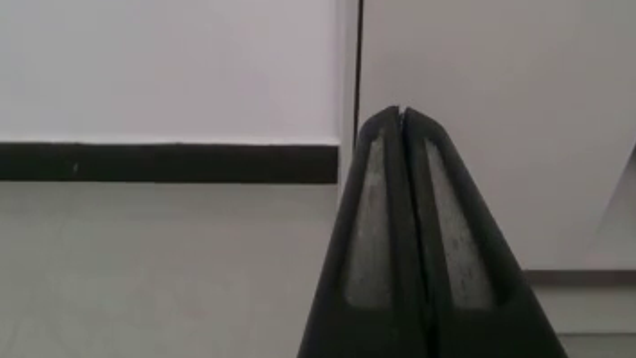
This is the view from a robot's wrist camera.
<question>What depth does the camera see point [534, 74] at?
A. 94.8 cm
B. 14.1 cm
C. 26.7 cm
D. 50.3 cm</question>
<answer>D. 50.3 cm</answer>
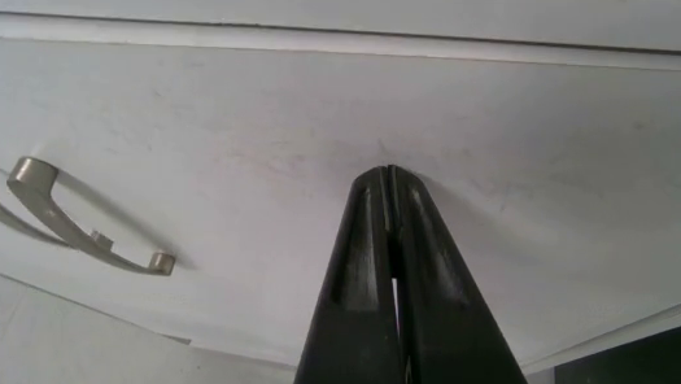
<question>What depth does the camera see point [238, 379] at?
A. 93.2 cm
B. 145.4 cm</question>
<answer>A. 93.2 cm</answer>
